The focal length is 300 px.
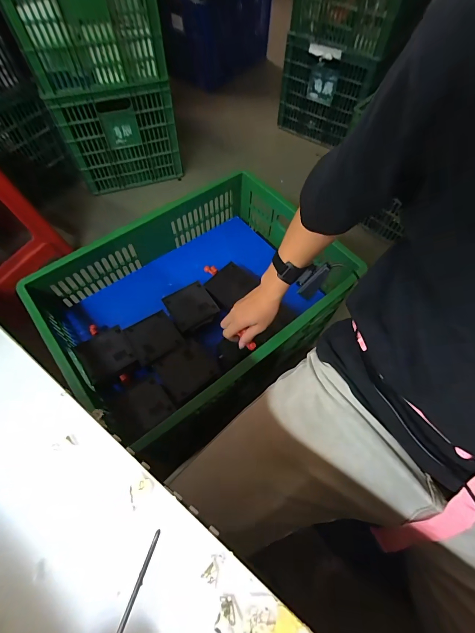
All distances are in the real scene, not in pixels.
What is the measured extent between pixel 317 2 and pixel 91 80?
40.07 inches

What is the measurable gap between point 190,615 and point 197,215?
32.75 inches

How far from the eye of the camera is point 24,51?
0.914 metres

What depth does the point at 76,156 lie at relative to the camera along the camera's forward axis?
1.216 meters

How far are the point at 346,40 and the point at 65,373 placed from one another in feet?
5.423

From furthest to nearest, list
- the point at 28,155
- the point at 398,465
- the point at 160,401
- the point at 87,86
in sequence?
the point at 28,155 → the point at 87,86 → the point at 160,401 → the point at 398,465

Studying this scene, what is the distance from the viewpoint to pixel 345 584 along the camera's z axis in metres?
0.528

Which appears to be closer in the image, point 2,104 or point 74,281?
point 74,281

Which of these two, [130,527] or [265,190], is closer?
[130,527]

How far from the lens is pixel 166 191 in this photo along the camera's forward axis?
1413mm

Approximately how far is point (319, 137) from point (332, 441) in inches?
64.67

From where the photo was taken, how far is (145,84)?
1.085m

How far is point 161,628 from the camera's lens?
0.171 m

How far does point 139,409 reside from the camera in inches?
22.86

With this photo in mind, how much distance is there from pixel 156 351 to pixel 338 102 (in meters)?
1.479

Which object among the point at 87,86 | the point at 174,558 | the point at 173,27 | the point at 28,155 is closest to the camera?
the point at 174,558

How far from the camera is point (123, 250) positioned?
770 millimetres

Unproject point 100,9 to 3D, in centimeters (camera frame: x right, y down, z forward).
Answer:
(-42.1, -94.0, 90.6)

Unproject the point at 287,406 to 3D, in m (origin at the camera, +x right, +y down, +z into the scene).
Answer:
(0.067, 0.121, 0.399)

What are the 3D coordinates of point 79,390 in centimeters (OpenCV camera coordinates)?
(-29.6, 13.8, 55.4)

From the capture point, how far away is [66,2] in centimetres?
86.5

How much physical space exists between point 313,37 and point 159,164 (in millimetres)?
879

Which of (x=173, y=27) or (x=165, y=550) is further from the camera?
(x=173, y=27)
